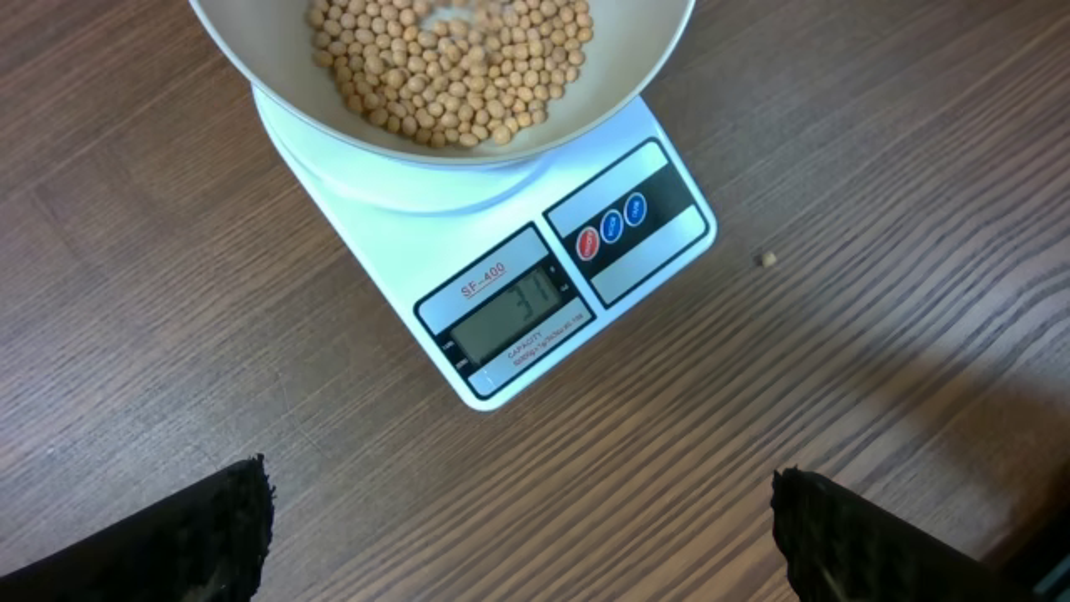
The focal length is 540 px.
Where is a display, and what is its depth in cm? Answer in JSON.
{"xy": [529, 300], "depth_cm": 25.1}
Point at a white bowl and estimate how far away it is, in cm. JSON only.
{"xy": [258, 27], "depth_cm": 18.6}
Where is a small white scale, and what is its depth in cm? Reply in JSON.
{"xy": [562, 231], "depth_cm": 25.2}
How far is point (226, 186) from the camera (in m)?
0.251
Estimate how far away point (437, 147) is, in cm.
21.9
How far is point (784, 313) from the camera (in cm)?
28.8
